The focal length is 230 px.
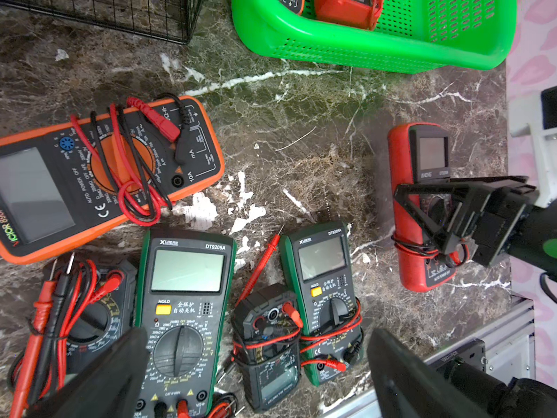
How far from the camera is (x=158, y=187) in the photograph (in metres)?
0.178

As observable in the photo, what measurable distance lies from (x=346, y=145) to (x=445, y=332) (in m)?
0.370

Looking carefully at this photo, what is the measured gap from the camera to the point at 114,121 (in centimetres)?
15.6

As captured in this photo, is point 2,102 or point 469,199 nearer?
point 2,102

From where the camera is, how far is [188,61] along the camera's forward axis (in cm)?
23.0

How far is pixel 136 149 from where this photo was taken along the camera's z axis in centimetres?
16.9

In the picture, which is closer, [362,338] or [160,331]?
[160,331]

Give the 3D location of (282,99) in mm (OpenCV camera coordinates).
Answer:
(3, -122, 281)

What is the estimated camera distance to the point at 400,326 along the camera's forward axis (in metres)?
0.390

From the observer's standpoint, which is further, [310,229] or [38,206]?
[310,229]

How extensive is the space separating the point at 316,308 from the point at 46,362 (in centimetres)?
23.9

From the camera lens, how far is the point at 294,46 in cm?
23.8

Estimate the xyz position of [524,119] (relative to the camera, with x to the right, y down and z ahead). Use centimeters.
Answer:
(54.4, -18.8, 57.8)

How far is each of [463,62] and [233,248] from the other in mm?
312

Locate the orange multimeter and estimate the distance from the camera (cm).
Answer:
(86, 173), 15.8 cm

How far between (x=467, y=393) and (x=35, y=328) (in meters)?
0.579

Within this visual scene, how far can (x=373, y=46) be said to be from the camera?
0.212 metres

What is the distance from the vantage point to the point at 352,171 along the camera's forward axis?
1.097 ft
